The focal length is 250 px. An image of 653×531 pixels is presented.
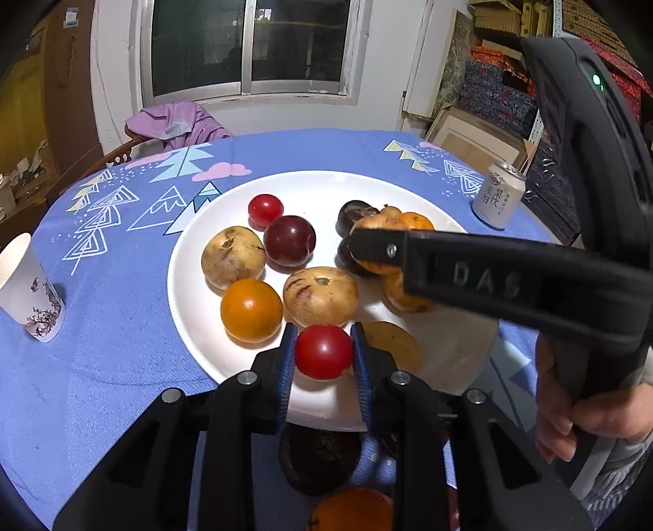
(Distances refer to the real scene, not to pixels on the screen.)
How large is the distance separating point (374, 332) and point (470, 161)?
4.303ft

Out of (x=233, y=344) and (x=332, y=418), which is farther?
(x=233, y=344)

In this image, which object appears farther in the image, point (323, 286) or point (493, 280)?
point (323, 286)

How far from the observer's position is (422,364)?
5.98 inches

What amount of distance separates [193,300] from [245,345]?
46 millimetres

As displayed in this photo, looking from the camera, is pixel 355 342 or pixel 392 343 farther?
pixel 392 343

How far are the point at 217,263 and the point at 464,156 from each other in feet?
4.46

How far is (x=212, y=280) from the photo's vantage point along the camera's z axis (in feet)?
0.52

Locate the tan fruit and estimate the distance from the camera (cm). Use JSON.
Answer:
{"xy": [320, 295], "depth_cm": 14.0}

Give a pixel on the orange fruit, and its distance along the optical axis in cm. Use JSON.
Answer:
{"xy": [251, 309], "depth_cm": 13.2}

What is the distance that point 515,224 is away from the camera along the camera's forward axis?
319mm

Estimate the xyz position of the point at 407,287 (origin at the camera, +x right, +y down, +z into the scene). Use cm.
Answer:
(2.4, 0.5, 6.8)

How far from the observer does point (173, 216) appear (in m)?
0.25

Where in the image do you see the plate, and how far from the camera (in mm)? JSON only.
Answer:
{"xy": [184, 294], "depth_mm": 143}

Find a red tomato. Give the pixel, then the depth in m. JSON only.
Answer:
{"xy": [323, 351], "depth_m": 0.106}

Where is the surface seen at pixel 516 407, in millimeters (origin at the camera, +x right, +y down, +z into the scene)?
(153, 109, 131)

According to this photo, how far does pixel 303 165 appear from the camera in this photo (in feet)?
1.17

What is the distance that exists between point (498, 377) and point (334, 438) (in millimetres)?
142

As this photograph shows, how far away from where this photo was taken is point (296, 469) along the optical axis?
0.303 feet

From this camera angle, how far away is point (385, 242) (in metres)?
0.12

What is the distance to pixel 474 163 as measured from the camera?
1024 millimetres
